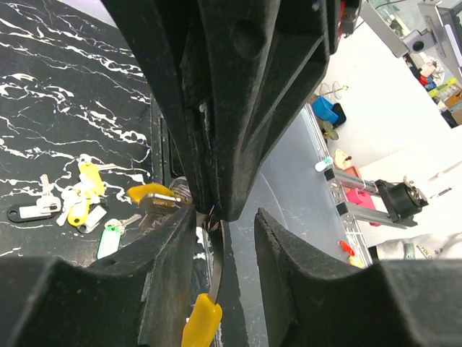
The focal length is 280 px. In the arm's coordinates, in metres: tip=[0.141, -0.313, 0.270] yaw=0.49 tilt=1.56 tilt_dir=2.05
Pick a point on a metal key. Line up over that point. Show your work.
Metal key: at (48, 204)
Going straight down, the gripper lands at: (88, 308)
Offset right in the picture ~ -0.078 m
Offset up in the picture ~ 0.102 m
Picture right, in the arm's axes = (cos(yaw), sin(yaw)) = (cos(0.49), sin(0.49)) = (0.882, 0.471)
Picture up, in the arm's axes = (-sin(yaw), cos(yaw)) = (-0.471, 0.882)
Move = offset right * picture right + offset up * picture up = -0.078 * (0.882, 0.471) + 0.102 * (-0.471, 0.882) = (-0.117, 0.053) m
Target = tip + move = (0.141, -0.313) + (-0.117, 0.053) = (0.024, -0.260) m
Length of the move = sqrt((-0.117)**2 + 0.053**2) = 0.128 m
Lined up before moving (within 0.02 m)? 0.128 >= 0.02, so no
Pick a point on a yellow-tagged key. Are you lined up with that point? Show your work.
Yellow-tagged key: at (89, 169)
Going straight down, the gripper lands at: (88, 308)
Offset right in the picture ~ -0.051 m
Offset up in the picture ~ 0.168 m
Picture right, in the arm's axes = (cos(yaw), sin(yaw)) = (cos(0.49), sin(0.49)) = (0.882, 0.471)
Picture up, in the arm's axes = (-sin(yaw), cos(yaw)) = (-0.471, 0.882)
Move = offset right * picture right + offset up * picture up = -0.051 * (0.882, 0.471) + 0.168 * (-0.471, 0.882) = (-0.124, 0.124) m
Target = tip + move = (0.141, -0.313) + (-0.124, 0.124) = (0.017, -0.189) m
Length of the move = sqrt((-0.124)**2 + 0.124**2) = 0.175 m
Lined up (within 0.02 m)? 0.175 >= 0.02, so no
